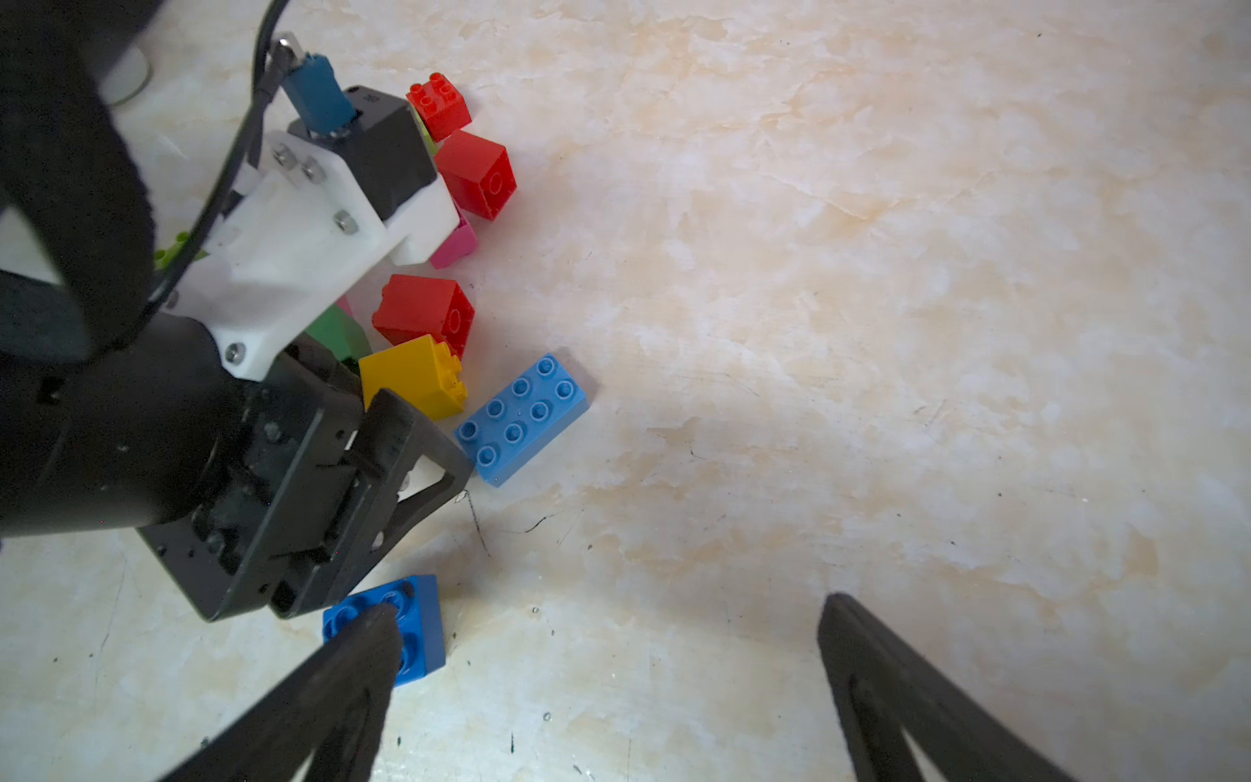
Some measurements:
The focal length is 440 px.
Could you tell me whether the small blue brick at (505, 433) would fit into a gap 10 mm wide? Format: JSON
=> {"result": false}
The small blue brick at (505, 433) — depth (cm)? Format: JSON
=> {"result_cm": 21.8}
